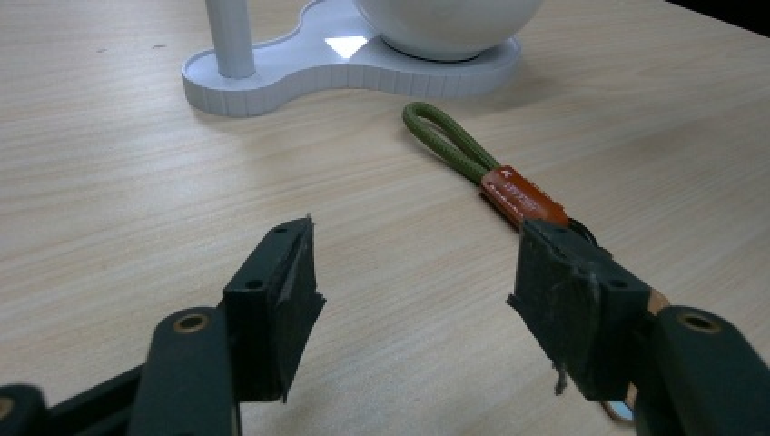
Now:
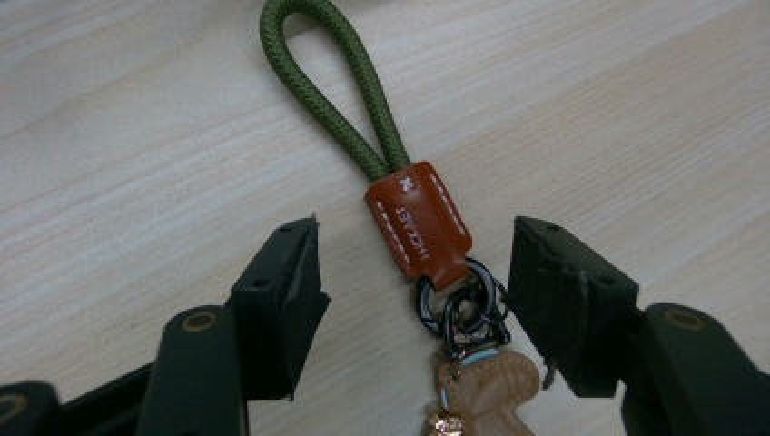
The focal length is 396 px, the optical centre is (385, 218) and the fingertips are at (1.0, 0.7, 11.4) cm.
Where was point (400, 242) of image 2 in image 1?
[513, 205]
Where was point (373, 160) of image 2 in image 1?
[479, 169]
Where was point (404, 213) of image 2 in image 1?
[510, 187]
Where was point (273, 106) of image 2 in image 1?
[409, 154]
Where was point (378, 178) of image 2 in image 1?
[486, 175]
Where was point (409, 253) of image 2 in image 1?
[523, 210]
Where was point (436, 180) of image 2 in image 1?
[524, 176]
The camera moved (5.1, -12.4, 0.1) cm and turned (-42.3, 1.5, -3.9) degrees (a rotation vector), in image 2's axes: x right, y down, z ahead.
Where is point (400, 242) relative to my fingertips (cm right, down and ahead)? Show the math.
Match in image 1: (513, 205)
Lens distortion: small
Corrected for the turn = (513, 205) rotated by (42.3, -1.5, 3.9) degrees = (561, -150)
Parallax in y = -150 − 242 = -392 px
Pixels from centre = -150 − 218 = -368 px
Depth = (focal length × move down − pixels from centre × move ahead) / parallax = (396 × (-12.4) − (-368) × 0.1) / (-392) = (-4910.4 − (-36.8)) / (-392) = -4873.6 / (-392) = 12.4 cm
Right of the camera = (x − centre x) × depth / focal length = (400 − 385) × 12.4 / 396 = 0.5 cm
Down from the camera = (y − centre y) × depth / focal length = (242 − 218) × 12.4 / 396 = 0.8 cm
Offset = (right, down, depth) − fingertips = (0.5, 0.8, 12.4) − (1.0, 0.7, 11.4) = (-0.5, 0.1, 1.0) cm
If I closed now, would that point be between the fingertips? maybe
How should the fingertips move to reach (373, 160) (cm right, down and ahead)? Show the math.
Match in image 1: (479, 169)
Lens distortion: small
Corrected for the turn = (479, 169) rotated by (42.3, -1.5, 3.9) degrees = (531, -228)
Parallax in y = -228 − 160 = -388 px
Pixels from centre = -228 − 218 = -446 px
Depth = (focal length × move down − pixels from centre × move ahead) / parallax = (396 × (-12.4) − (-446) × 0.1) / (-388) = (-4910.4 − (-44.6)) / (-388) = -4865.8 / (-388) = 12.5 cm
Right of the camera = (x − centre x) × depth / focal length = (373 − 385) × 12.5 / 396 = -0.4 cm
Down from the camera = (y − centre y) × depth / focal length = (160 − 218) × 12.5 / 396 = -1.8 cm
Offset = (right, down, depth) − fingertips = (-0.4, -1.8, 12.5) − (1.0, 0.7, 11.4) = (-1.4, -2.5, 1.1) cm
If I closed now, would that point be between the fingertips? no
